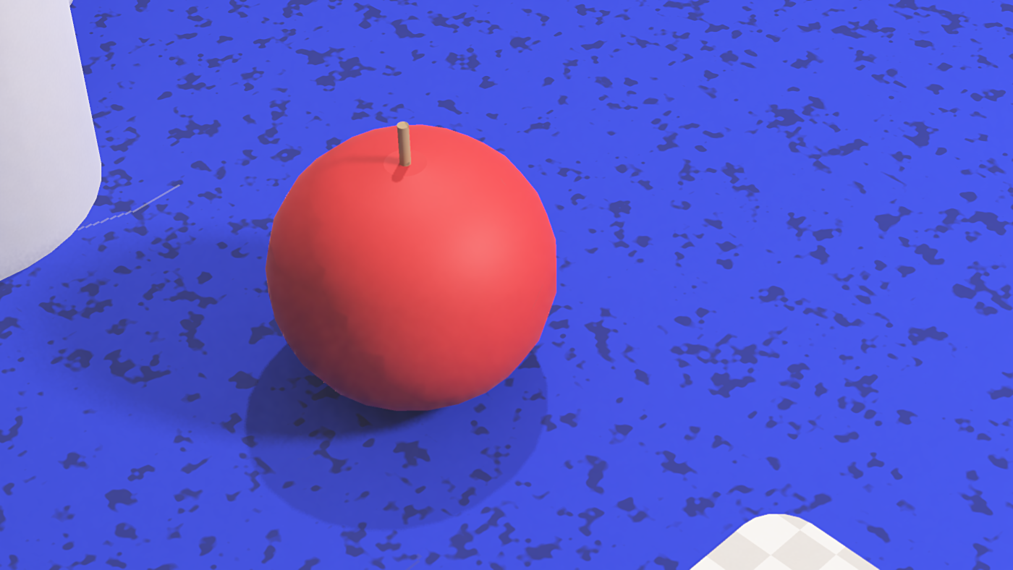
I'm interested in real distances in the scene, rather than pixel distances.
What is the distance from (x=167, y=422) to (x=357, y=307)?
0.07m

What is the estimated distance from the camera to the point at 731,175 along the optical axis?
0.50 metres

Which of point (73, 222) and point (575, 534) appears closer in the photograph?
point (575, 534)

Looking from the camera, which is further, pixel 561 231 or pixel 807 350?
pixel 561 231

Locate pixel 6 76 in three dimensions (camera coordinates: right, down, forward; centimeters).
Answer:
(-11.7, -4.9, 44.9)

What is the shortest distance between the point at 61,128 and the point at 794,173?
18.8 cm

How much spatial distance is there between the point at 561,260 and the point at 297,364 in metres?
0.07

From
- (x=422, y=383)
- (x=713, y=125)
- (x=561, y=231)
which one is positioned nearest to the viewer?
(x=422, y=383)

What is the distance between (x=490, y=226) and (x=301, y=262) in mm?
41

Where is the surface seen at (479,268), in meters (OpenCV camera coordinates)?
(-0.006, -0.003, 0.405)

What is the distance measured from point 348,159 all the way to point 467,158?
0.03 metres

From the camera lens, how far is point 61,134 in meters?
0.47

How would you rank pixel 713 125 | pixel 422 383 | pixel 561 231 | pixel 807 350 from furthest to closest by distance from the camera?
1. pixel 713 125
2. pixel 561 231
3. pixel 807 350
4. pixel 422 383

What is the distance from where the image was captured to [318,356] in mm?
416

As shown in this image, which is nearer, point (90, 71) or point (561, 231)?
point (561, 231)

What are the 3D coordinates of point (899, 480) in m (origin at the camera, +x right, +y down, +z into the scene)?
(0.087, 0.043, 0.424)

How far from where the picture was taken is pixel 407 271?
0.40 metres

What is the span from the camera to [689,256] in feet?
1.58

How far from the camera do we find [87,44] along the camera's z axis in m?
0.55

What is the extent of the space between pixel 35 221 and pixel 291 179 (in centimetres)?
6.8

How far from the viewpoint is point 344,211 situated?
16.05 inches

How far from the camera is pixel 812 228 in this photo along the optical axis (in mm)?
488

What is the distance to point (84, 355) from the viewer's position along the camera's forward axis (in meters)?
0.46
